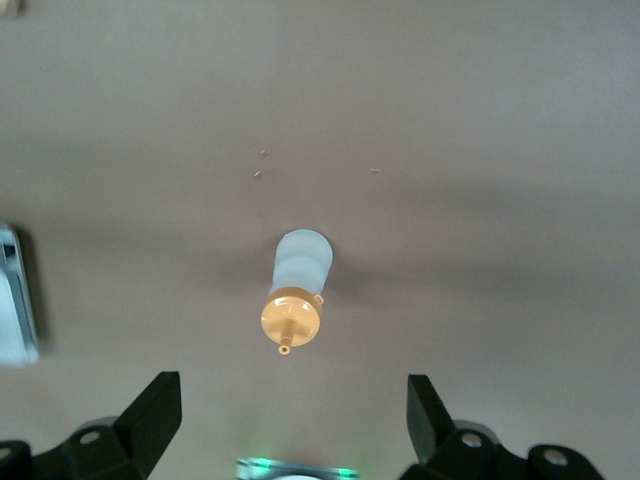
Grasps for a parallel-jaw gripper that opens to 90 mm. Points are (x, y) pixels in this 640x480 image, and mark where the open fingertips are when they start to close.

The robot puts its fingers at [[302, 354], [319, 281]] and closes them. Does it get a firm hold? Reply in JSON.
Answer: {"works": true}

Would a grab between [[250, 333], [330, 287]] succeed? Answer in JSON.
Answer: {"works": true}

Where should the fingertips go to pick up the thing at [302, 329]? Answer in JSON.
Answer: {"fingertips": [[258, 339], [333, 298]]}

